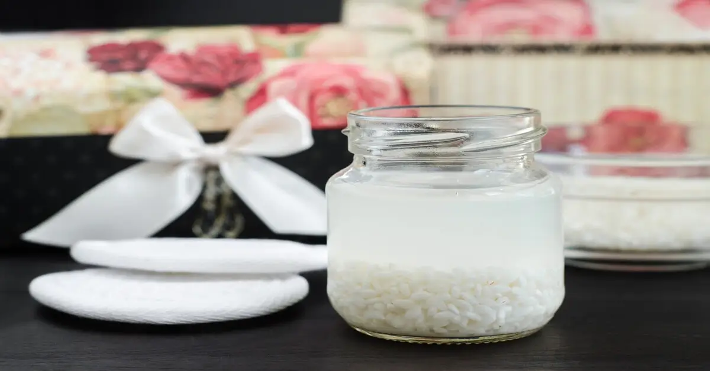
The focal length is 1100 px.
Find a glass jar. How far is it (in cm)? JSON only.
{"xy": [445, 225], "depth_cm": 25.6}
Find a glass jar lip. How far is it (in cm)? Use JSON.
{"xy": [507, 116], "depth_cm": 26.5}
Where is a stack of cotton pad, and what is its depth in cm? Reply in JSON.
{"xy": [181, 279], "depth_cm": 30.7}
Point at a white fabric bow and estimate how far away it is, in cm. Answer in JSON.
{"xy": [184, 177], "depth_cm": 37.5}
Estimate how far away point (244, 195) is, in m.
0.38
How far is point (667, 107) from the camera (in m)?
0.46
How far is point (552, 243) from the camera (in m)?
0.27
